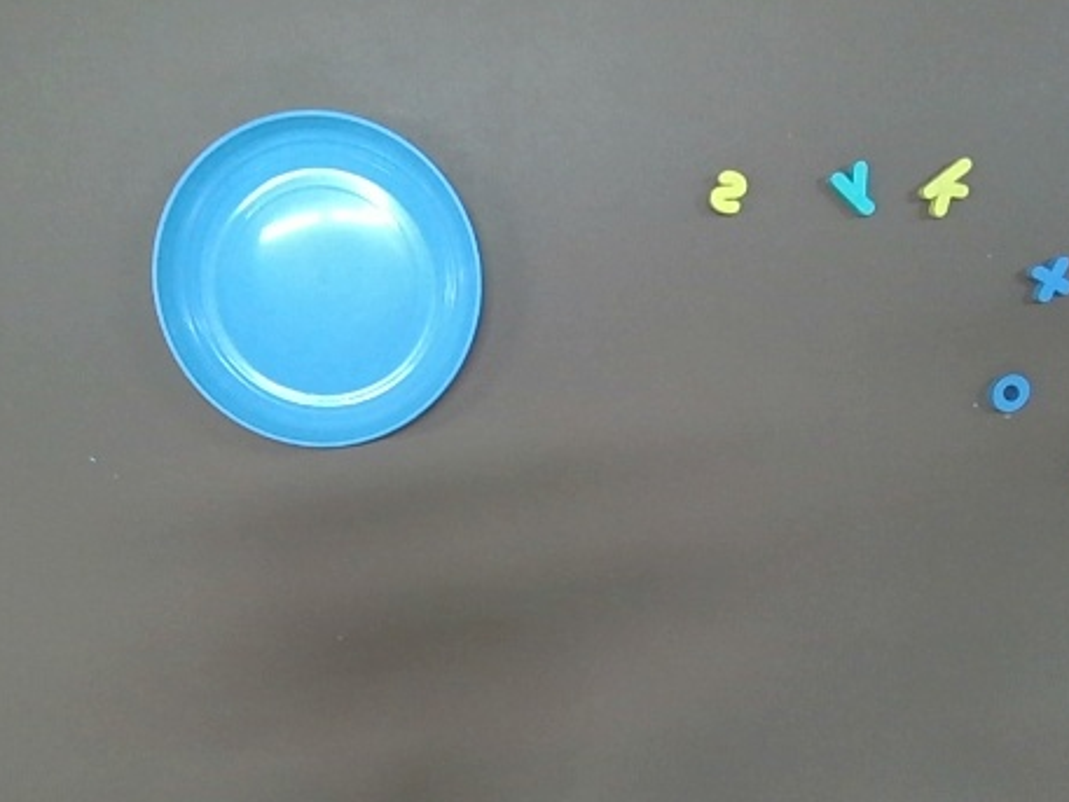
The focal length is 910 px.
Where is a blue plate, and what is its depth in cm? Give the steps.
Pixel: (314, 263)
Edge pixels: (198, 159), (436, 397)
Apparent size = sqrt((436 - 198)^2 + (397 - 159)^2) = 337 px
Real size ≈ 19.8 cm
Distance = focal length * real size / apparent size = 910 * 19.8 / 337 = 53.5 cm
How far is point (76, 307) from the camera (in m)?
0.569
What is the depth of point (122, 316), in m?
0.571
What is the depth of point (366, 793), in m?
0.665
